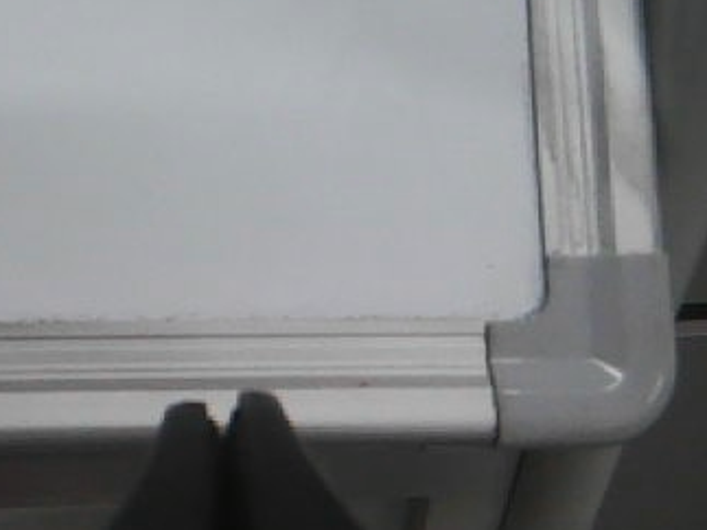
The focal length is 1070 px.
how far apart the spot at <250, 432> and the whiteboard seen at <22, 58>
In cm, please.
roughly 10.8 cm
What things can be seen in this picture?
A whiteboard, its frame with a corner piece, and dark gripper fingertips.
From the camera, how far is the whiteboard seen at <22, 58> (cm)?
The camera is 18.5 cm from the whiteboard seen at <22, 58>.
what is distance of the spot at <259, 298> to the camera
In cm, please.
I'd say 18.7 cm.
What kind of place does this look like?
It looks like somewhere indoors, with plain grey surfaces in the background, but too little is visible to say which kind of room.
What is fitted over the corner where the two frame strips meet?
A rounded grey corner cap is fitted over the spot where the two frame strips meet.
